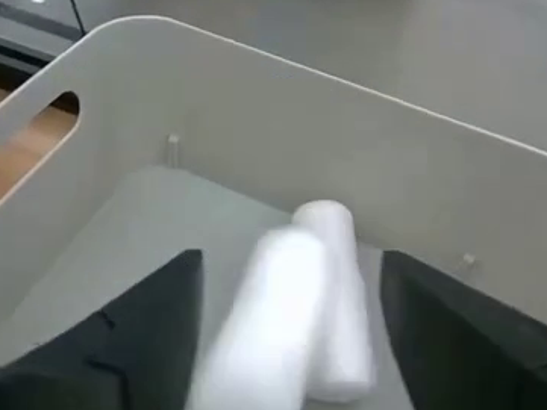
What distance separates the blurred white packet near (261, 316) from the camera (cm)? 16.7
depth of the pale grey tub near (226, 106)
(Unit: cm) 21.8
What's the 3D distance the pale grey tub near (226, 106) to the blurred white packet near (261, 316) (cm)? 9.8
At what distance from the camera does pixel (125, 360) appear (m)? 0.062
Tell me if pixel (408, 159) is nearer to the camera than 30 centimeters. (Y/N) Y
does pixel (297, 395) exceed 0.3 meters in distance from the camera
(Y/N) N
